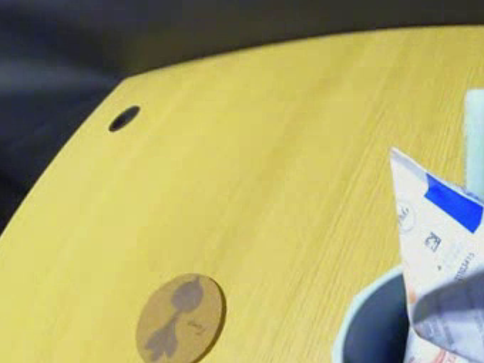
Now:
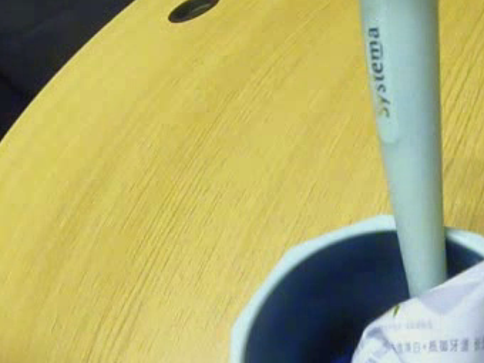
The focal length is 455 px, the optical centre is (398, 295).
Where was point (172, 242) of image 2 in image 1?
[88, 266]
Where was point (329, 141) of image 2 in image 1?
[168, 195]
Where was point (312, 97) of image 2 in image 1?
[166, 171]
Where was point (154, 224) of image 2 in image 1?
[80, 258]
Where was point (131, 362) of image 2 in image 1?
[59, 336]
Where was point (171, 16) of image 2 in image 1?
[110, 126]
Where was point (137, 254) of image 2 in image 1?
[70, 276]
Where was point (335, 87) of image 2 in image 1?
[179, 162]
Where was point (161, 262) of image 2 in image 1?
[81, 278]
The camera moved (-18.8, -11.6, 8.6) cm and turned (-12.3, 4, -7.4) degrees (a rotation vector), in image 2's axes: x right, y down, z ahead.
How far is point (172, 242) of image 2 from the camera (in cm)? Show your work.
In image 1: (88, 266)
Lens distortion: too large to triangulate
Depth by eye: about 25.3 cm
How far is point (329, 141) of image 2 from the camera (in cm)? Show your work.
In image 1: (168, 195)
Lens distortion: too large to triangulate
Depth by eye: about 26.0 cm
